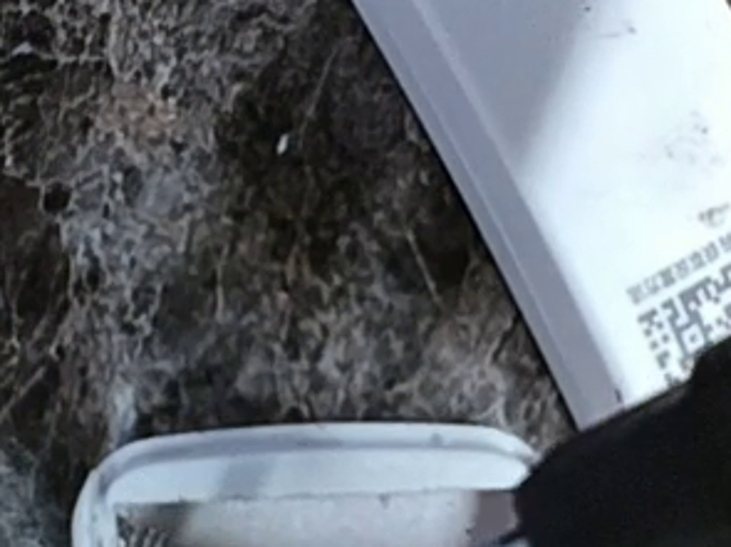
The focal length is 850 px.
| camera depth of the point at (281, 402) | 3.9 inches |
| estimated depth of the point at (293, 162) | 4.0 inches |
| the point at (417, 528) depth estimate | 3.6 inches |
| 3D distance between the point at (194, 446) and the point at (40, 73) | 2.0 inches |
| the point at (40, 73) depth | 3.8 inches |
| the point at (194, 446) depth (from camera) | 3.4 inches |
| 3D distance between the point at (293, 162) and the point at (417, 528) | 1.8 inches |
